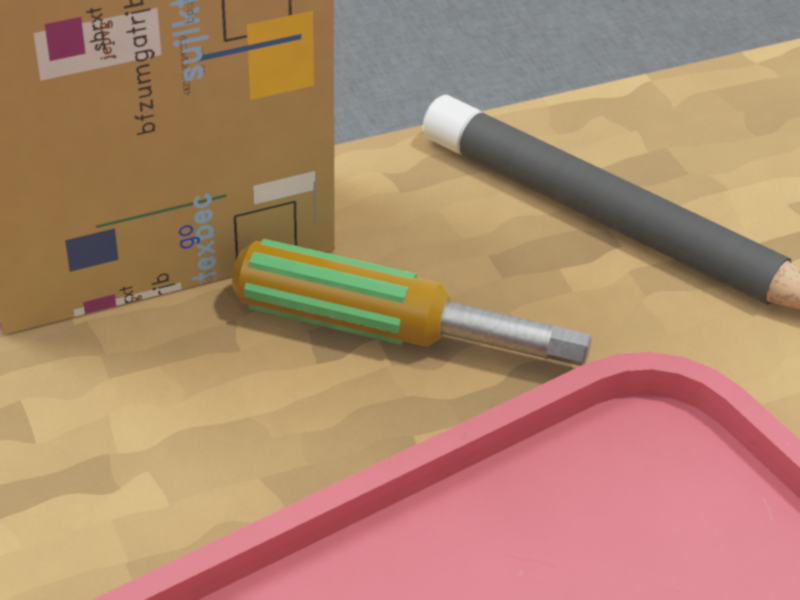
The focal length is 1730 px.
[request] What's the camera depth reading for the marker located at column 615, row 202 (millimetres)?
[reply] 491 millimeters
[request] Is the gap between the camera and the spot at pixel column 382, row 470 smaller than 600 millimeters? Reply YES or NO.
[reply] YES
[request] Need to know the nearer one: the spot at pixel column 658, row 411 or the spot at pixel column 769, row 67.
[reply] the spot at pixel column 658, row 411
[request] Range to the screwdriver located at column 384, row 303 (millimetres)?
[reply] 453 millimeters
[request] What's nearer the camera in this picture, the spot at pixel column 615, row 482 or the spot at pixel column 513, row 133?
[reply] the spot at pixel column 615, row 482
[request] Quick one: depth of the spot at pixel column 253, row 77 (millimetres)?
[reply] 440 millimeters
